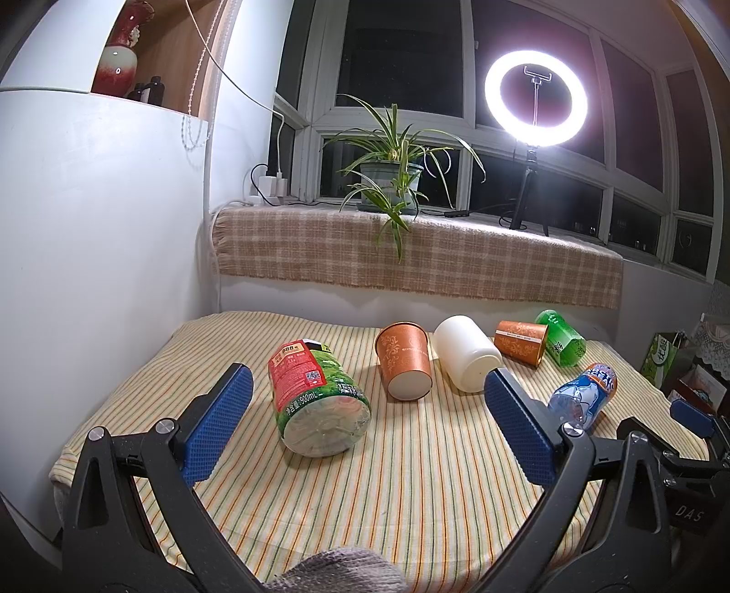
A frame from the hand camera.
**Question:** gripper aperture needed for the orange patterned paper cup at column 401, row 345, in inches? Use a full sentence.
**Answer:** The orange patterned paper cup at column 401, row 345 has a width of 2.3 inches.

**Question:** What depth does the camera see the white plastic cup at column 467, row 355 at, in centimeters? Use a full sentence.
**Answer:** The white plastic cup at column 467, row 355 has a depth from the camera of 31.5 centimeters.

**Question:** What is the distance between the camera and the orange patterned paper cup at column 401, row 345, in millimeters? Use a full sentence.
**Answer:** The orange patterned paper cup at column 401, row 345 has a depth from the camera of 328 millimeters.

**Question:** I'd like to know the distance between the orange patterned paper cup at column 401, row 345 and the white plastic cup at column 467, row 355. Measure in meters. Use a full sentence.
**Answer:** A straight line from the orange patterned paper cup at column 401, row 345 to the white plastic cup at column 467, row 355 would be 0.082 meters long.

